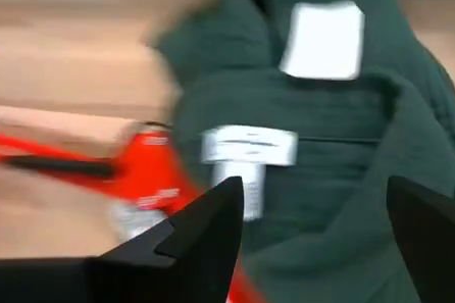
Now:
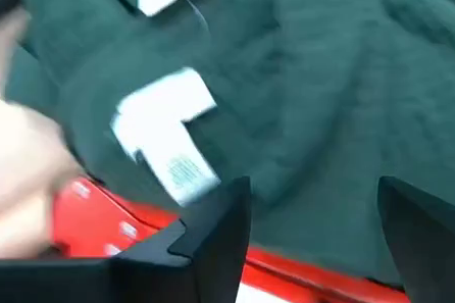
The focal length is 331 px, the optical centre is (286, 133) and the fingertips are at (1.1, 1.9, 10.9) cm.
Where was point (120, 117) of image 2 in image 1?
[215, 134]
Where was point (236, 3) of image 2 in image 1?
[354, 111]
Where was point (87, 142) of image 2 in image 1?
[183, 128]
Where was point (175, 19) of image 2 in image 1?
[303, 90]
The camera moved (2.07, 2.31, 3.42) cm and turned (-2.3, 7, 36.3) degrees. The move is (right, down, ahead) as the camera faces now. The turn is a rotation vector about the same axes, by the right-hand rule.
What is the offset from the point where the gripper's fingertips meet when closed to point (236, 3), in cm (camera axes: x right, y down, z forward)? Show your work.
In image 1: (354, 111)
Lens distortion: small
Without the rotation = (354, 111) rotated by (2.3, -7, -36.3) degrees = (286, 75)
Shift in y = 75 - 3 = 72 px
Pixels from centre = 75 - 133 = -58 px
Depth = (focal length × move down - pixels from centre × move ahead) / shift = (331 × 2.31 - (-58) × 3.42) / 72 = (764.61 - (-198.36)) / 72 = 962.97 / 72 = 13.4 cm
Right of the camera = (x - centre x) × depth / focal length = (236 - 286) × 13.4 / 331 = -2.0 cm
Down from the camera = (y - centre y) × depth / focal length = (3 - 133) × 13.4 / 331 = -5.3 cm
From the fingertips = (right, down, depth) - fingertips = (-2.0, -5.3, 13.4) - (1.1, 1.9, 10.9) = (-3.1, -7.2, 2.5) cm
Is that point where the fingertips would close? no
